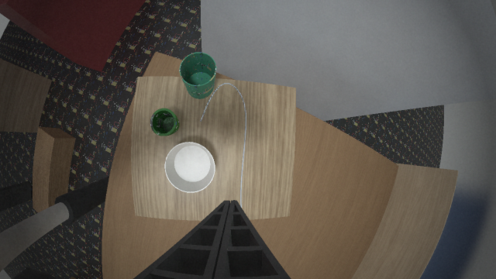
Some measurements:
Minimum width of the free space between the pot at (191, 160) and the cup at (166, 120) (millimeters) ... 26
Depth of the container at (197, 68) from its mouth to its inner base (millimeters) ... 101
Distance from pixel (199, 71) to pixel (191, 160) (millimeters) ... 207
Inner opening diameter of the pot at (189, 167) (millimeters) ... 100
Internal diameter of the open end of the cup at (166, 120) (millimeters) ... 46
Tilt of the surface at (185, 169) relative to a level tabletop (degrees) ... 0
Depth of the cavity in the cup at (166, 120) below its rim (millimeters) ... 66
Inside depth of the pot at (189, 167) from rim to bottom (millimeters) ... 55
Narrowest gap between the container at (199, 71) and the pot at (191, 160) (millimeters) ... 100
